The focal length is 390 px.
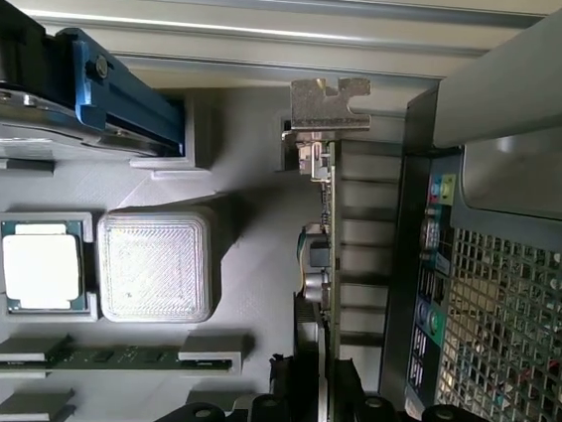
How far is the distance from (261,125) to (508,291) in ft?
0.505

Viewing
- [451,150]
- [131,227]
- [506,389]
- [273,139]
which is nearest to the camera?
[131,227]

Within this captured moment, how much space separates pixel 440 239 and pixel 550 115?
0.106 metres

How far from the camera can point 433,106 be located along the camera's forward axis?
0.186 meters

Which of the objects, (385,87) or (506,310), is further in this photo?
(385,87)

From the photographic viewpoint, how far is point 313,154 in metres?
0.132

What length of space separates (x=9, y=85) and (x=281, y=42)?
0.178m

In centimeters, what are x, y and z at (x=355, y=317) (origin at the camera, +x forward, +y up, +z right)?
(24.6, -6.8, 4.8)

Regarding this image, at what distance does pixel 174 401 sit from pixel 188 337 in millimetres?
43

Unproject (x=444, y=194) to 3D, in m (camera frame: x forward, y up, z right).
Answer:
(0.201, 0.009, 0.084)

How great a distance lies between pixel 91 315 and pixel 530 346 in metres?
0.223

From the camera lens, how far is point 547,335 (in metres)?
0.118

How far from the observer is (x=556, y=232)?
0.115 meters

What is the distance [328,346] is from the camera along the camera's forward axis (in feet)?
0.410

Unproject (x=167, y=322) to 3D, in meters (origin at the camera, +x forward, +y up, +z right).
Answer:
(0.098, -0.028, -0.029)

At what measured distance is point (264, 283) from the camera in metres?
0.239

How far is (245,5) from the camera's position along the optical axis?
0.765 feet

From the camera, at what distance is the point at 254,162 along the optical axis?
0.234 m

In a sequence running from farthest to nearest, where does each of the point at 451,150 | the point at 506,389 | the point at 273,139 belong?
1. the point at 273,139
2. the point at 451,150
3. the point at 506,389

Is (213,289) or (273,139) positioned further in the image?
(273,139)

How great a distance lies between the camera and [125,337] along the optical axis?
24.1 cm

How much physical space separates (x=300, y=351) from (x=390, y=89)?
17.2 cm

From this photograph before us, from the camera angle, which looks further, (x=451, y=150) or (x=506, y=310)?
(x=451, y=150)
